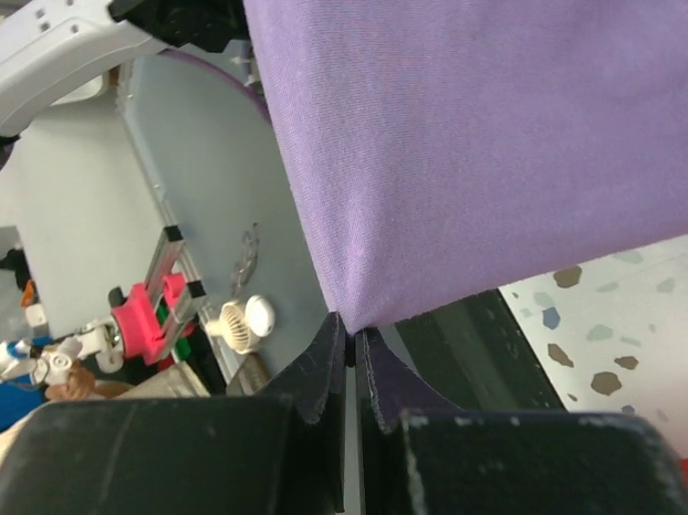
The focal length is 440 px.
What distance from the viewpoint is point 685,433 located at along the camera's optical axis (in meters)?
0.232

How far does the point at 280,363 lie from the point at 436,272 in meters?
0.494

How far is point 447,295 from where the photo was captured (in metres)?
0.144

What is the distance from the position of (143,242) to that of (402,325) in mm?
2604

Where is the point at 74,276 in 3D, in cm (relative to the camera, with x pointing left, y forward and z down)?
(153.2, 249.4, 11.1)

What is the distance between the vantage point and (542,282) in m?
0.279

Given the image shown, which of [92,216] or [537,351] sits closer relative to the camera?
[537,351]

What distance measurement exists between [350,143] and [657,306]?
0.672 feet

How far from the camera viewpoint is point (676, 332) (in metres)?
0.225

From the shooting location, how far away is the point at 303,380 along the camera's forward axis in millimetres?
84

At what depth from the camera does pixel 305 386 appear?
3.15 inches

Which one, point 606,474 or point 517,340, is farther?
point 517,340

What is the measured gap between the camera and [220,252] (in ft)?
2.191

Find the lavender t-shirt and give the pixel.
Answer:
(480, 147)

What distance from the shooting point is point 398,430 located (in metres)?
0.038

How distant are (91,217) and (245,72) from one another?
2457 millimetres

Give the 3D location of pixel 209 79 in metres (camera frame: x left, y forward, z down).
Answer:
(0.172, 0.564, -0.229)
